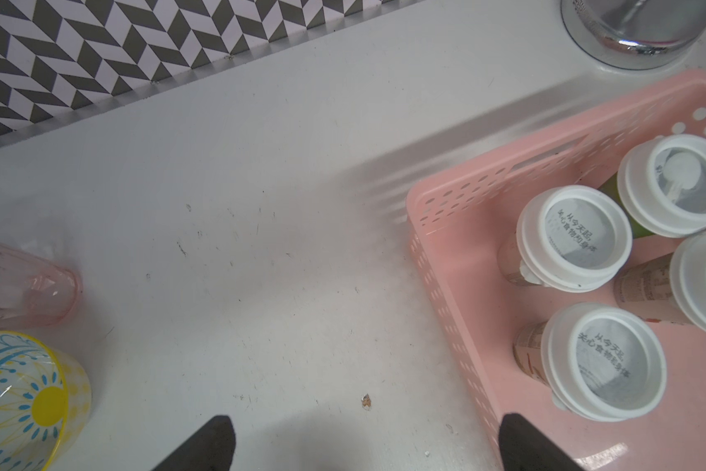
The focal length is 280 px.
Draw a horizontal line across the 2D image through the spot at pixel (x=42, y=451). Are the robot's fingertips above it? Yes
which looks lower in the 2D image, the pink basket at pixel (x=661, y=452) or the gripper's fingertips The pink basket at pixel (x=661, y=452)
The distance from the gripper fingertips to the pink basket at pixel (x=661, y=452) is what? About 0.315 metres
